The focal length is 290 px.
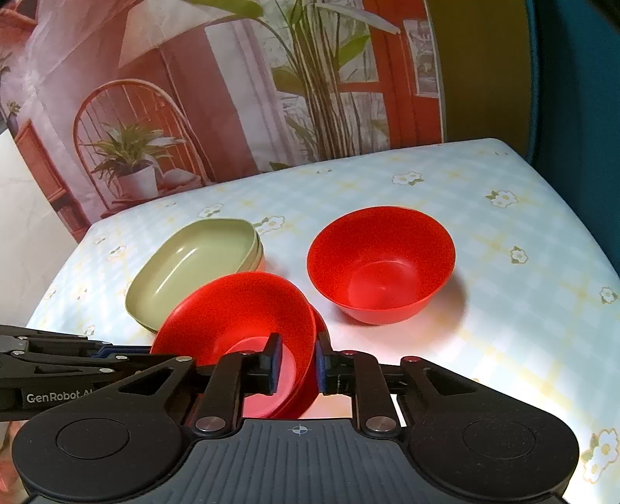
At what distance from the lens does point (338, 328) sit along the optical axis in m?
0.24

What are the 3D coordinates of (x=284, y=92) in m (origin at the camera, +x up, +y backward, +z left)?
(0.331, -0.465, 0.024)

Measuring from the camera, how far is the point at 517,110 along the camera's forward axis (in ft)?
1.34

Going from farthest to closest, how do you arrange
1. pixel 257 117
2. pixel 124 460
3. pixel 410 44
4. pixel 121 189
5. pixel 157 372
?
1. pixel 121 189
2. pixel 257 117
3. pixel 410 44
4. pixel 157 372
5. pixel 124 460

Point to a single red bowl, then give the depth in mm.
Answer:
(382, 264), 264 mm

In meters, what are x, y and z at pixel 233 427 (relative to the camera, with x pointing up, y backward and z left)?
(-0.035, -0.057, 0.014)

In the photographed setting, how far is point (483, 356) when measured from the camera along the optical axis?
18.0cm

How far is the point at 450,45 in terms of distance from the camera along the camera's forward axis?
1.091ft

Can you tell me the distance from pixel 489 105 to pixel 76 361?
683 millimetres

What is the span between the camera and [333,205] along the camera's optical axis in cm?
36.9

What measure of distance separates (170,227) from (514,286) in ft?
1.61

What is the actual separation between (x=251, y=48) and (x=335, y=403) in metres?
0.55

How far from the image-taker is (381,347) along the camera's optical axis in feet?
0.70

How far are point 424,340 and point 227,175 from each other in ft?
1.85

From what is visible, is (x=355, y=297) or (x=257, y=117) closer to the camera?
(x=355, y=297)

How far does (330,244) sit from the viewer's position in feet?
0.83

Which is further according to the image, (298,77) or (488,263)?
(298,77)

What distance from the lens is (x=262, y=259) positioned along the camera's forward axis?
283 mm
